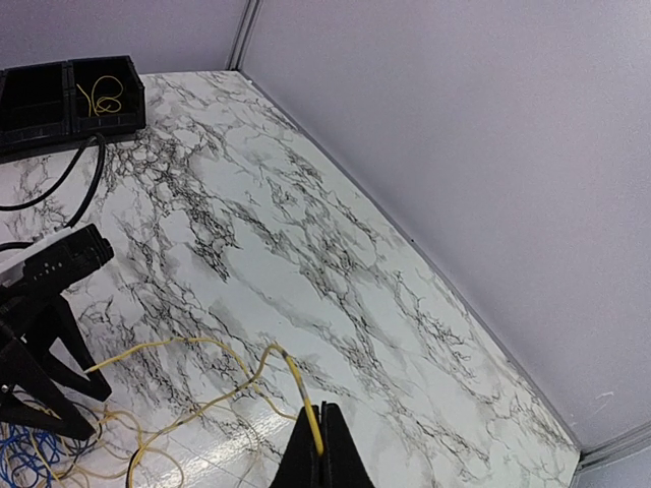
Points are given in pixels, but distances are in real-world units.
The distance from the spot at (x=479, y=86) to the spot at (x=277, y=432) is 21 in.
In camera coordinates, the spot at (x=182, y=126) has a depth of 22 in.
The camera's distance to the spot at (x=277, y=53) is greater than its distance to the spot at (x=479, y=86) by 11 in.
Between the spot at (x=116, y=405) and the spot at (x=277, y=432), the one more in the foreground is the spot at (x=116, y=405).
